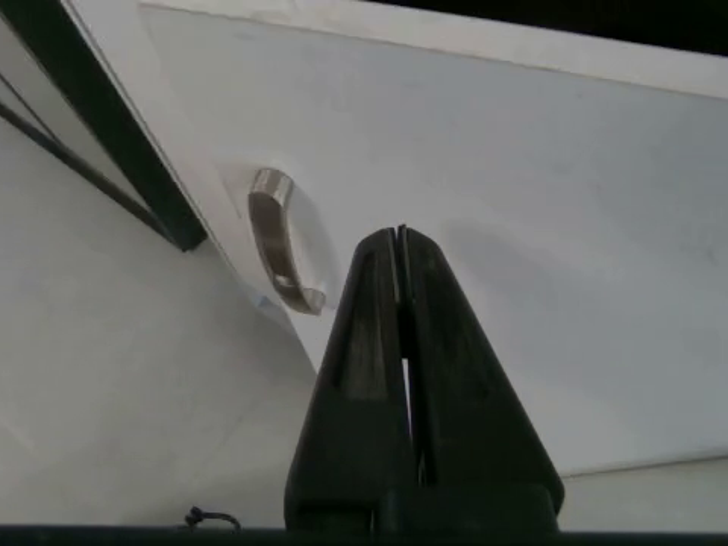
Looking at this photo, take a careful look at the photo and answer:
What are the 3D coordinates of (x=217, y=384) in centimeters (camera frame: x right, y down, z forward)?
(-29.3, 22.3, 98.8)

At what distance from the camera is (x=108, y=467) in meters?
0.935

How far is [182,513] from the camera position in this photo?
0.892 m

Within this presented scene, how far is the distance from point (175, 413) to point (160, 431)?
4.2 cm

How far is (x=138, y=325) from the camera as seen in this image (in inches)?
41.49

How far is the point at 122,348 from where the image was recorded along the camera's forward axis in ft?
3.398

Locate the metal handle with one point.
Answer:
[281, 243]

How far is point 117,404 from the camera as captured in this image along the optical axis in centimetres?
98.7

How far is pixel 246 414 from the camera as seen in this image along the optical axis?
958mm

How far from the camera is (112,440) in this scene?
37.68 inches

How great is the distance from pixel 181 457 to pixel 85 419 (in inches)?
8.67

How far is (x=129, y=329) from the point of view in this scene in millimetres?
1052

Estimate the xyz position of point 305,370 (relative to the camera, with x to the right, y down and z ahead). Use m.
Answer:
(-0.116, 0.193, 0.977)
